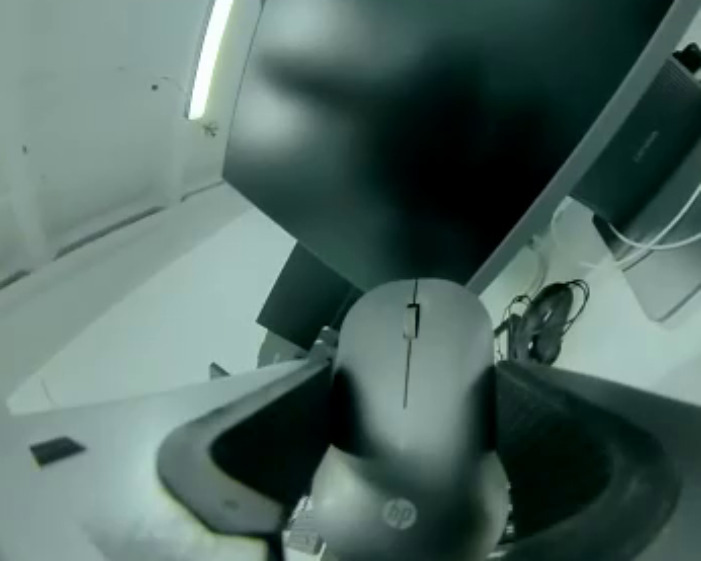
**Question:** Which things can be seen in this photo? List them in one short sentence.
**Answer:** There is a computer mouse between two gripper fingers, a dark monitor, a bundle of black cable, a white cable, a dark box-shaped device and a bright strip light.

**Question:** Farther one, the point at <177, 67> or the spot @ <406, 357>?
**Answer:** Probably the point at <177, 67>.

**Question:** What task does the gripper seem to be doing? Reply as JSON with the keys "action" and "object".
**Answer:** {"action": "holding", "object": "computer mouse"}

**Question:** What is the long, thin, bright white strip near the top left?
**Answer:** It looks like a tube light.

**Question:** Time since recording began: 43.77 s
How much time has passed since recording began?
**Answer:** 43.77 s

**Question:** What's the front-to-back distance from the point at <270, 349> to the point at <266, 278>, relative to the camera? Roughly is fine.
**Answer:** The point at <266, 278> sits 1.5 metres further back.

